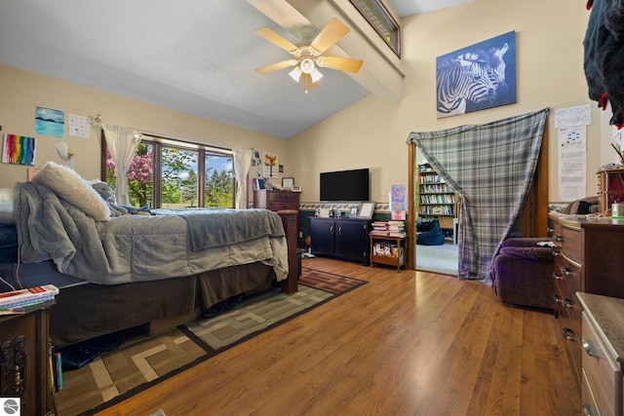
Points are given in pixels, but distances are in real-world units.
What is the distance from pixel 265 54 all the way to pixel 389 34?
6.32 feet

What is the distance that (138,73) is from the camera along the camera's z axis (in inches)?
120

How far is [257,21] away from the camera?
2.69m

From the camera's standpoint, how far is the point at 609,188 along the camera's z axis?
168 centimetres

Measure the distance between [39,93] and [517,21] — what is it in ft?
18.2

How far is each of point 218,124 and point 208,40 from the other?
1.75m

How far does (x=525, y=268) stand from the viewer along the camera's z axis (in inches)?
93.1

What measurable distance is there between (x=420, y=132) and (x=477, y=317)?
2608 mm

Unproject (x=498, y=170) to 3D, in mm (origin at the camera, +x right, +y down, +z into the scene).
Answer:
(2322, -473, 3160)

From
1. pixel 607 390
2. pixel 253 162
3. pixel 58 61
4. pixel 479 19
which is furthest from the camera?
pixel 253 162

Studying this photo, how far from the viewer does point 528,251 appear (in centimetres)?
231

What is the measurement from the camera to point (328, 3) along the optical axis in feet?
8.01

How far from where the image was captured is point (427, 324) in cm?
207

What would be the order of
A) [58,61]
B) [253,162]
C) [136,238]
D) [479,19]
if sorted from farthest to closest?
[253,162]
[479,19]
[58,61]
[136,238]

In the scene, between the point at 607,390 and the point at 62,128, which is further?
the point at 62,128

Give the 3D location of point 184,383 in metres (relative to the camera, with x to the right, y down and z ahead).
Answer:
(-0.69, 0.95, 1.38)

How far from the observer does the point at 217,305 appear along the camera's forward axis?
2.26 m

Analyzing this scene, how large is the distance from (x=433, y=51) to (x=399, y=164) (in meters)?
1.64

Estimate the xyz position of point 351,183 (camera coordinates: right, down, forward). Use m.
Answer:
(0.70, -0.43, 4.53)

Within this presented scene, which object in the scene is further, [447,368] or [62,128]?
[62,128]

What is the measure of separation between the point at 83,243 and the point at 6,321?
0.68 metres

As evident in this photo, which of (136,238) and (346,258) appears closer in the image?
(136,238)

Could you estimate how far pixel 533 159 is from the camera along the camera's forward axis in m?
2.94
